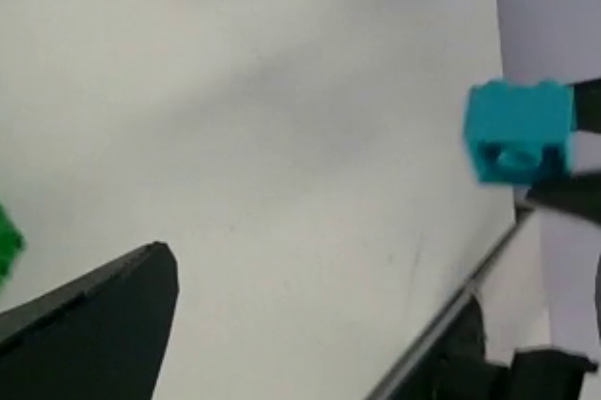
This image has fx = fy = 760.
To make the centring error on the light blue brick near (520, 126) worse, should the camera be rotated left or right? left
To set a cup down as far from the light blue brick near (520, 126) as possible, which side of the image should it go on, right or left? left
